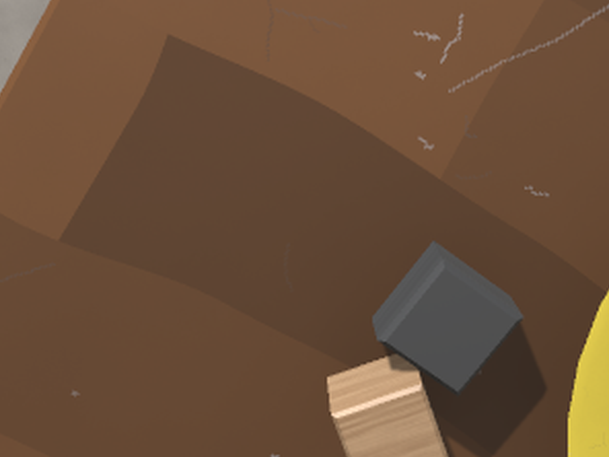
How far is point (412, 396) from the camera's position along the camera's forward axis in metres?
0.232

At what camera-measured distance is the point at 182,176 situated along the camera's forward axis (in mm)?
238

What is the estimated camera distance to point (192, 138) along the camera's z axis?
0.236 meters

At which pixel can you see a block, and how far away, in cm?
[445, 318], 23.2 cm

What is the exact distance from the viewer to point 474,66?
23.3 cm
